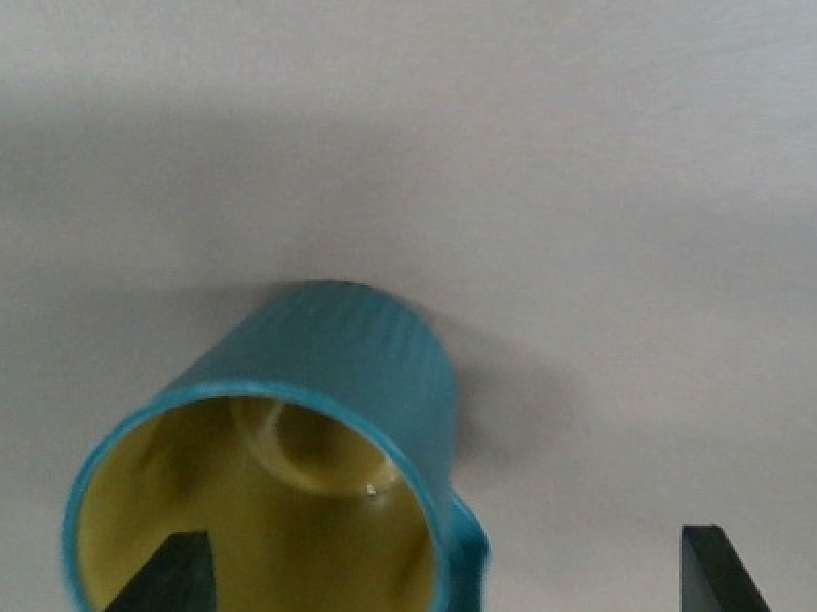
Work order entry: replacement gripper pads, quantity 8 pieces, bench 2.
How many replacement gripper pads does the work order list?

The work order lists 8 pieces.

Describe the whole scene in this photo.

A teal-blue mug with a yellowish inside lies on its side on a plain grey surface, its open end facing the lower left. Two dark gripper tips poke in at the bottom edge, one in front of the mug's opening and the other off to the right. Soft shadows fall across the otherwise empty surface.

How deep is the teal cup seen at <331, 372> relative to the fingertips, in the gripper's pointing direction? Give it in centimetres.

2.3 cm forward.

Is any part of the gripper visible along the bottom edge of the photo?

Yes, two dark tips.

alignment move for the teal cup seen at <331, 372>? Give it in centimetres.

About 2.8 cm to the left and 3.0 cm up.

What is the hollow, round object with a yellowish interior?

A mug

